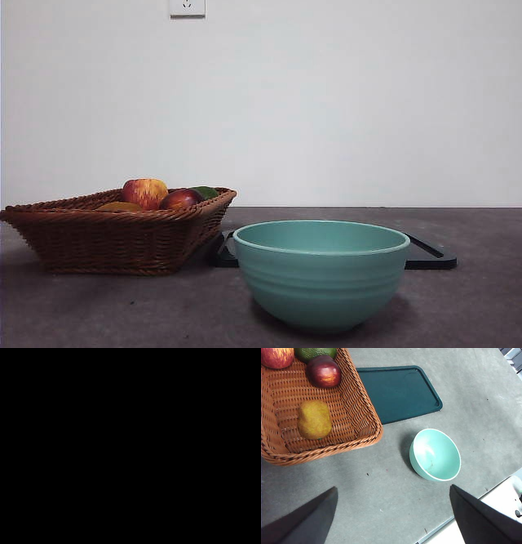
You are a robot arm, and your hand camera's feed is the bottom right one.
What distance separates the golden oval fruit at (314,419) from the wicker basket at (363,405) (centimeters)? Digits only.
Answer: 10.0
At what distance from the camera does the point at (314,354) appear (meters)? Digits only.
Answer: 0.370
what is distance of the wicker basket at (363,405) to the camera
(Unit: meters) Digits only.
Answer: 0.367
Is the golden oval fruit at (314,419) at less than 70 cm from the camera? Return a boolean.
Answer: True
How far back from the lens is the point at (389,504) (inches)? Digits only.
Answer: 14.1
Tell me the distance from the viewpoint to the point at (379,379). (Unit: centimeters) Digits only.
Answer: 48.9
